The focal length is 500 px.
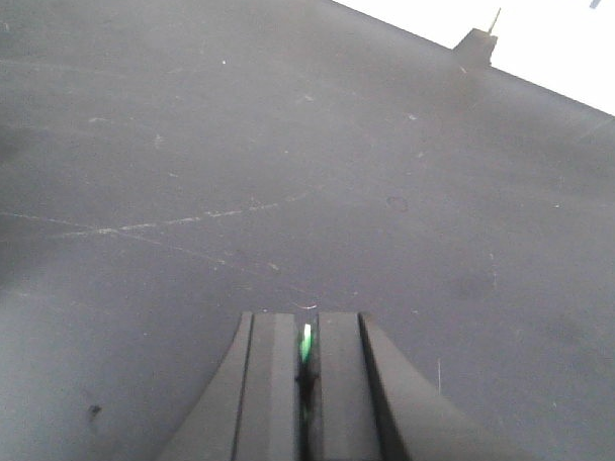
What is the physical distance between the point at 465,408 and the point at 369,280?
0.071 meters

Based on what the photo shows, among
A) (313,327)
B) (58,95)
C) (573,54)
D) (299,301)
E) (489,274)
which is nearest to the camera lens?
(313,327)

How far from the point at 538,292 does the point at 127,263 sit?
205mm

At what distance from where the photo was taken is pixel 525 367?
0.231 meters

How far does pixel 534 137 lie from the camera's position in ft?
1.131

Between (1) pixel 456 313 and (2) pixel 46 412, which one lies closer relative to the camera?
(2) pixel 46 412

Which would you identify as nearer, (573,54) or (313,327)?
(313,327)

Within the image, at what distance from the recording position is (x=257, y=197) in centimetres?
27.7

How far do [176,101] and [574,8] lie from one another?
28.1cm

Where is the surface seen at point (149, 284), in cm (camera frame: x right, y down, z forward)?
(-7.3, 2.5, 23.3)

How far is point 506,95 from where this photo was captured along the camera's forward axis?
1.227 feet

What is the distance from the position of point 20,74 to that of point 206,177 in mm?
148

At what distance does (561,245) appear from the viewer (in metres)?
0.283

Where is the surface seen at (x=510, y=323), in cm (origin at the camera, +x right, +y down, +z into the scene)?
(9.8, 4.5, 24.5)

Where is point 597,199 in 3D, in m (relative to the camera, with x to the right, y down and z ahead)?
(0.178, -0.019, 0.311)

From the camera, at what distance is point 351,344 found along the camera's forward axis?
100 mm

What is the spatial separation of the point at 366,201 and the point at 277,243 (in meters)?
0.061

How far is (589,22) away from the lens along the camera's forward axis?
0.322 meters

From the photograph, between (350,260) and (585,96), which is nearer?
(350,260)

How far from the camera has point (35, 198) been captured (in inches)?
10.08

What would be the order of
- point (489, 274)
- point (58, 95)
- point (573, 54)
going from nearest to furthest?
1. point (489, 274)
2. point (58, 95)
3. point (573, 54)

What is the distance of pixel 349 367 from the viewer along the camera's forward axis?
0.094 meters

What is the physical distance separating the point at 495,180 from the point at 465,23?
0.137 m
